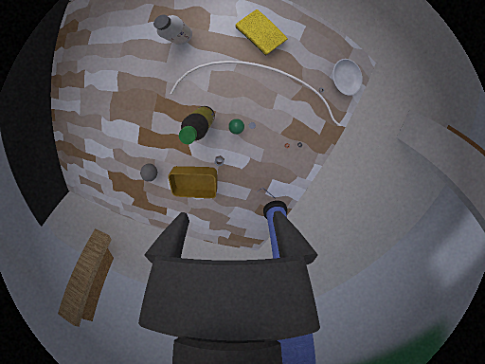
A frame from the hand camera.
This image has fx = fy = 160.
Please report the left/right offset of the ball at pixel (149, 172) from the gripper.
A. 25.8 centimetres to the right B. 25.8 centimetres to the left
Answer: B.
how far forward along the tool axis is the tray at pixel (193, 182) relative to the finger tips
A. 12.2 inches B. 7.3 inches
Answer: A.
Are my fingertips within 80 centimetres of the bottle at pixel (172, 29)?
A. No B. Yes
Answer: B.
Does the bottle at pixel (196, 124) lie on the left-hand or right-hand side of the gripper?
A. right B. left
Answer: B.
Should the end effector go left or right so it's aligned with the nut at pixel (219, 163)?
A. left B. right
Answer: A.
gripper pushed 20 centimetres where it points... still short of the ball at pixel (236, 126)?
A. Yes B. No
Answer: A.
